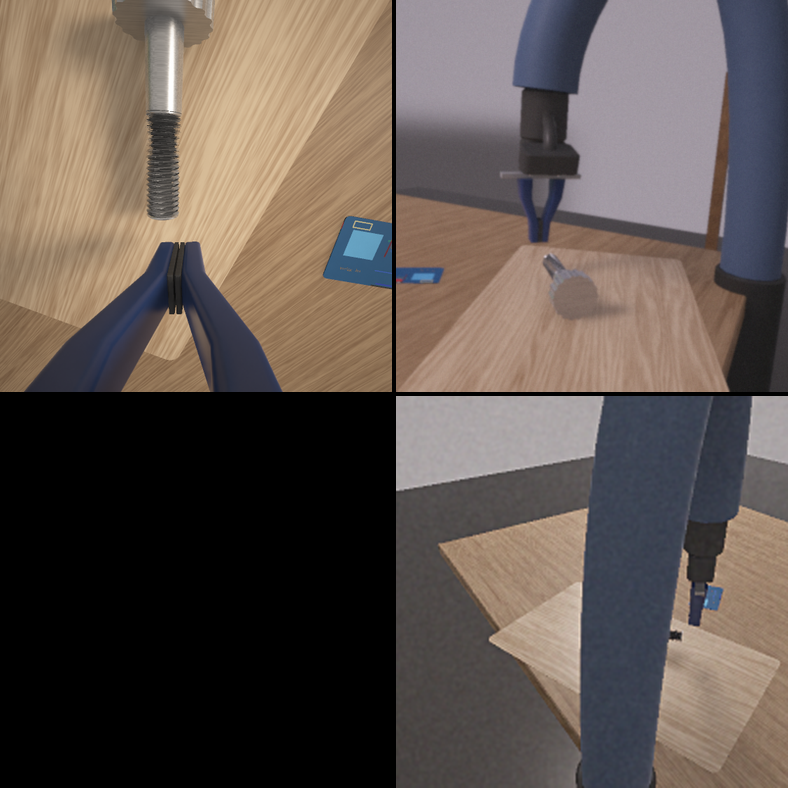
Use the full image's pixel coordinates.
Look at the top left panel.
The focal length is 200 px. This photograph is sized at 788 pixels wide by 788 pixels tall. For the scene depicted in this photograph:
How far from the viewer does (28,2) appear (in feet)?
0.388

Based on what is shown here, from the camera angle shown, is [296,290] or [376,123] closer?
[376,123]

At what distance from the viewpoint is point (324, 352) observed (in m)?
0.183

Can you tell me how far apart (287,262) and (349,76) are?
13.3cm

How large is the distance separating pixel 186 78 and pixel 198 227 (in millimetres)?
102

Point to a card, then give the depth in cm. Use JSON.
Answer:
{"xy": [362, 253], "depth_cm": 15.6}

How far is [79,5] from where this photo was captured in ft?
0.388

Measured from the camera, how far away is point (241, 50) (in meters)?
0.123

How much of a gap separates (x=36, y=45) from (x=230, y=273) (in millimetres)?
203

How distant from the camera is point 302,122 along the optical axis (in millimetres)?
133

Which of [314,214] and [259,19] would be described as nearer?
[259,19]

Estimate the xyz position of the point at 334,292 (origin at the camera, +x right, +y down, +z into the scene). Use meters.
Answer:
(0.114, 0.079, 0.166)

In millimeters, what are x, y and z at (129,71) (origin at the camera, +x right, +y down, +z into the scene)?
(-42, -78, 127)

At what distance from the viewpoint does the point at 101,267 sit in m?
0.164

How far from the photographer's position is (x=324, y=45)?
121 mm

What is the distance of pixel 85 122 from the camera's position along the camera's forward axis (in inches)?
5.32

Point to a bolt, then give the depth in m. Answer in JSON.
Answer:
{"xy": [164, 83], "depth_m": 0.098}

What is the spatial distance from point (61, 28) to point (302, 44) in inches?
5.69

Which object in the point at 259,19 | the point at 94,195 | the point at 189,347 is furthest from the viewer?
the point at 189,347
